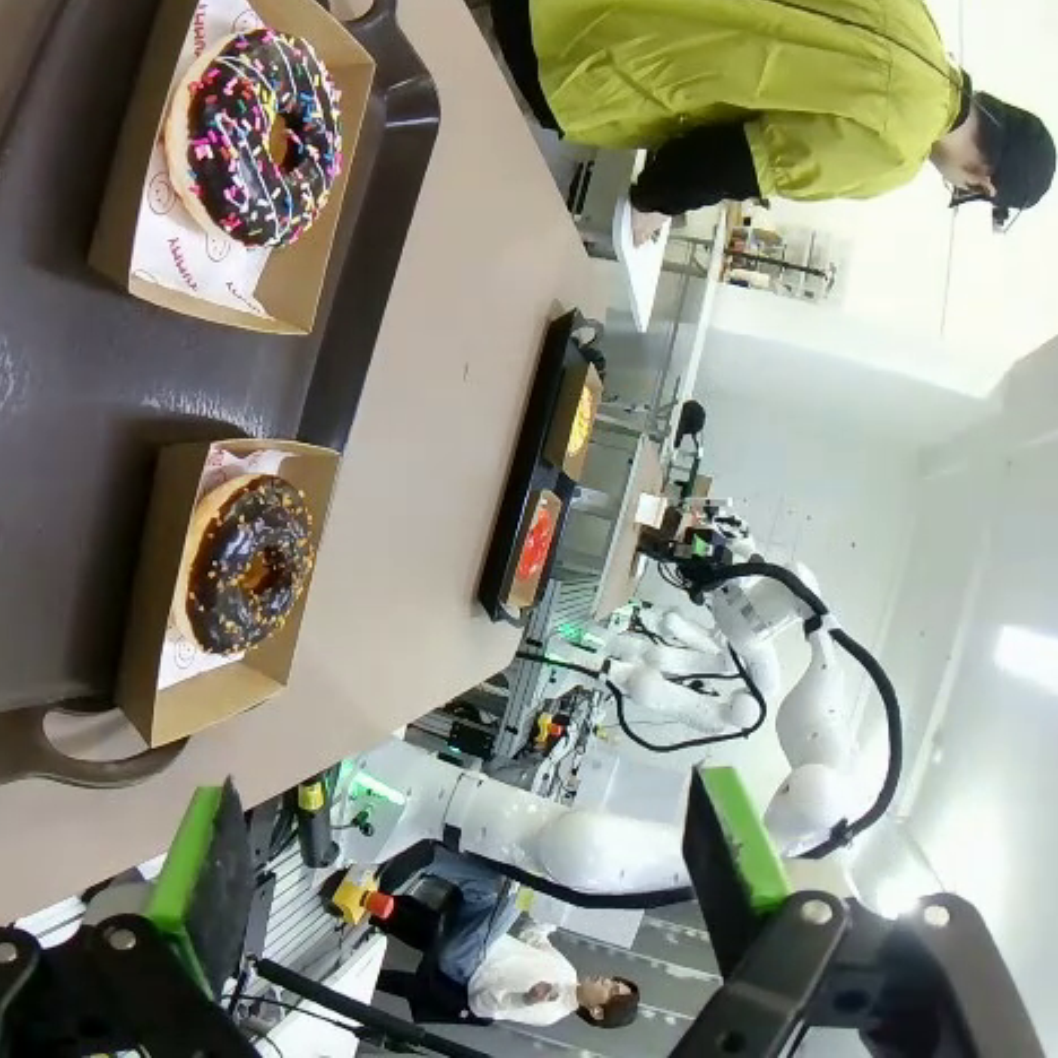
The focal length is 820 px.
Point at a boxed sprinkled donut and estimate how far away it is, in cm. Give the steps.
Position in the image: (238, 505)
Edge pixels: (194, 731), (252, 441)
Size in the image = √((252 - 194)² + (731 - 441)²) = 296 px
Actual size ≈ 14.6 cm
Distance from the camera = focal length × actual size / size in the image = 820 × 14.6 / 296 = 40.4 cm
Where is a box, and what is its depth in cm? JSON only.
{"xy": [141, 209], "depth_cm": 25.4}
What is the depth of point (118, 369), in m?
0.32
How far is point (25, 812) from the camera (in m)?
0.32
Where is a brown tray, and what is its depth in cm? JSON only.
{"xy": [62, 378], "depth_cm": 28.7}
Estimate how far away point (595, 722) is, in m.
3.18
